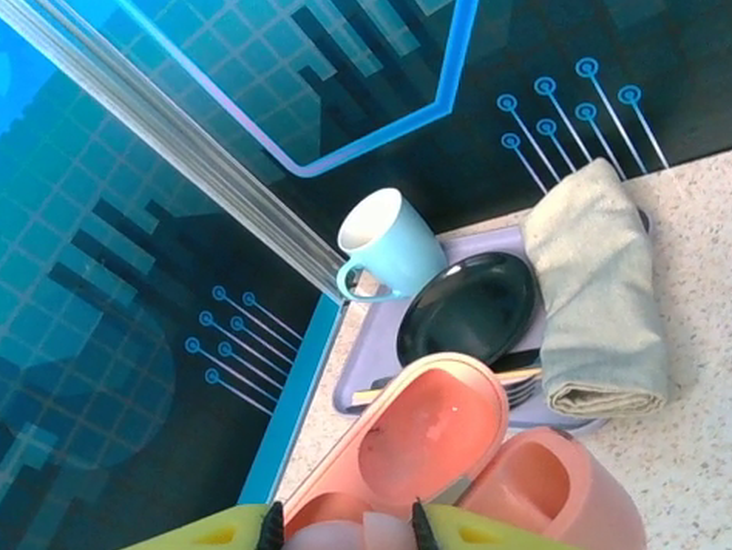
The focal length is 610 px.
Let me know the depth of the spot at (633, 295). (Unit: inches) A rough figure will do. About 18 in
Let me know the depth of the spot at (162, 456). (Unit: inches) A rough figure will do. About 25 in
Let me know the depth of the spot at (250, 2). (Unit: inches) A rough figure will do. About 22 in
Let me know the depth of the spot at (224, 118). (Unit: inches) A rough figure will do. About 27 in
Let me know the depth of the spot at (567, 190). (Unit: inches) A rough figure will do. About 22 in
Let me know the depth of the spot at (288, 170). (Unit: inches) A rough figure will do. About 29 in
